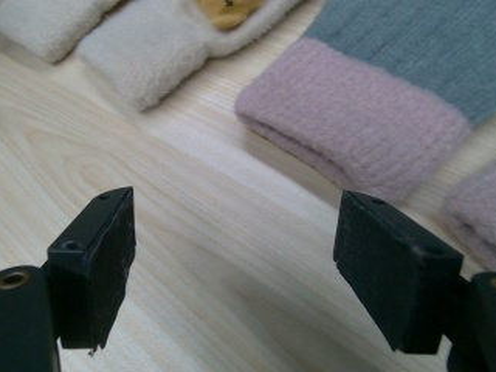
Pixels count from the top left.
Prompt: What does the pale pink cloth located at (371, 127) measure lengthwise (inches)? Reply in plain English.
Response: Maybe 3.1 inches.

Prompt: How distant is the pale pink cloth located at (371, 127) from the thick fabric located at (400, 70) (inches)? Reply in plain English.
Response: About 1.4 inches.

